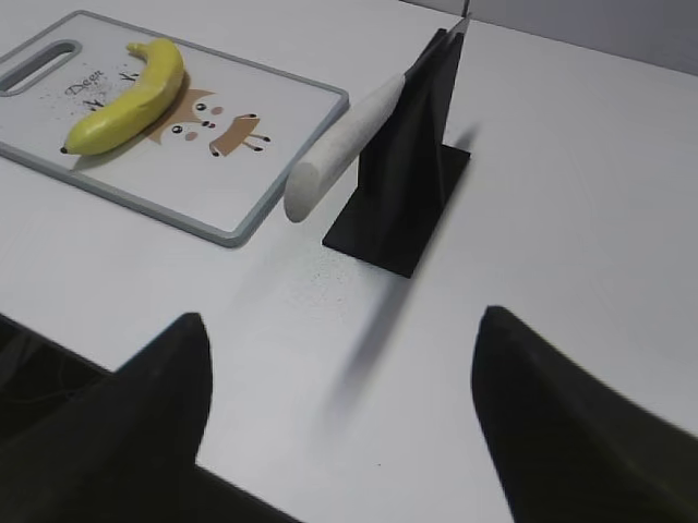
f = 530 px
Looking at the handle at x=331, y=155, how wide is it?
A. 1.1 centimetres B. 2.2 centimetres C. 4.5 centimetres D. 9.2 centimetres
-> B
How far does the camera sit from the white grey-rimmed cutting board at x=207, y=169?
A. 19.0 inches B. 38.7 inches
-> A
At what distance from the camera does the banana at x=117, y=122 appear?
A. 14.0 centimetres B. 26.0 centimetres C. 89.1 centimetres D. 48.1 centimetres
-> D
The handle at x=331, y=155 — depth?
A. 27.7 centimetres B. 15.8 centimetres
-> A
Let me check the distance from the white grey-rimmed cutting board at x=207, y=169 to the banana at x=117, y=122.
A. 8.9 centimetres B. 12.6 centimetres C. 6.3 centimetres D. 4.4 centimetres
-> A
